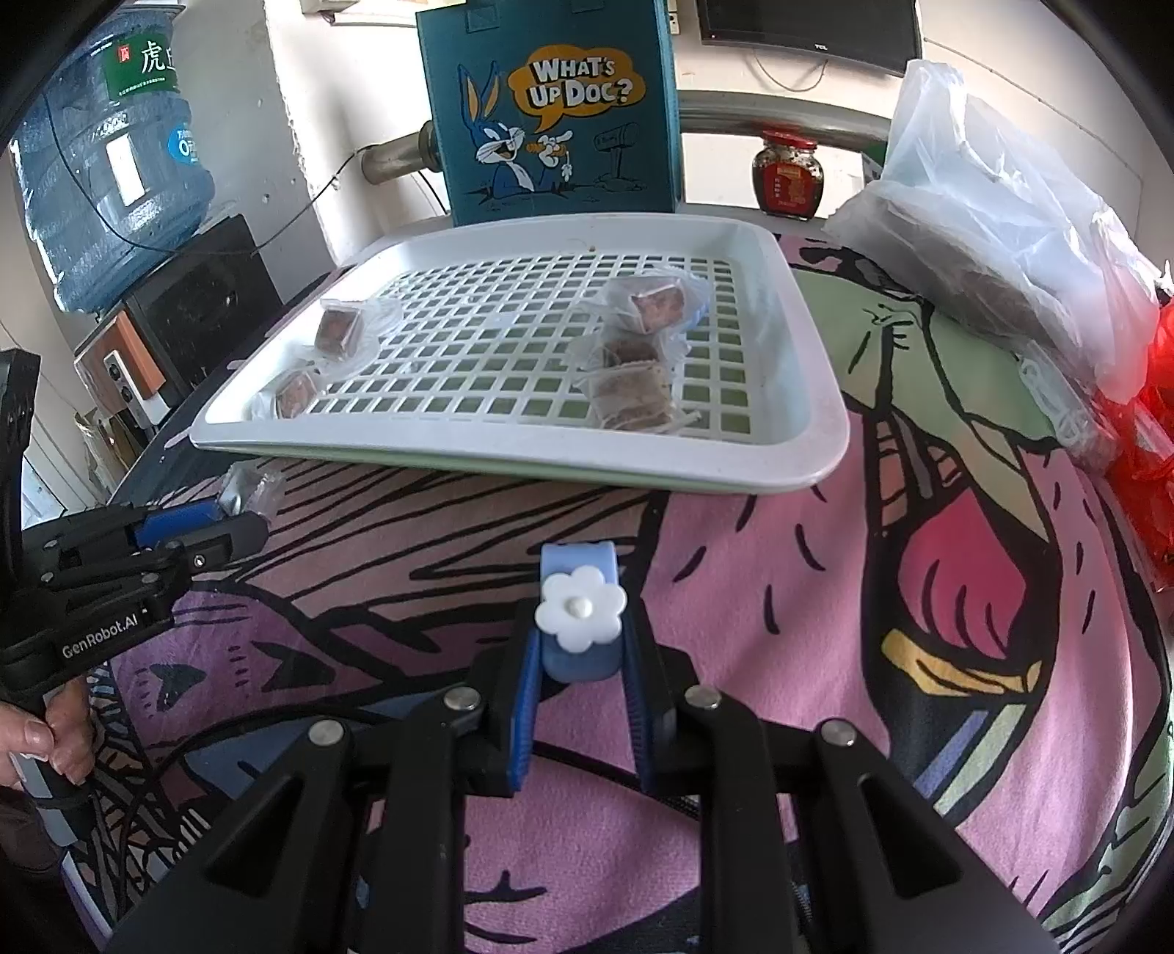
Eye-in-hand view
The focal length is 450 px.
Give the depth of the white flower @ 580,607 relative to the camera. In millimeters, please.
The depth is 105mm.

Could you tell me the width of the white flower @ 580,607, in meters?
roughly 0.023m

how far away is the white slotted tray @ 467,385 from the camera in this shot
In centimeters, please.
Maybe 19.6cm.

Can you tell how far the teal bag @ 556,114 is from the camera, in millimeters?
The depth is 337mm.

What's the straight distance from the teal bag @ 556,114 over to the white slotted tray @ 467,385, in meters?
About 0.368m, straight-line.

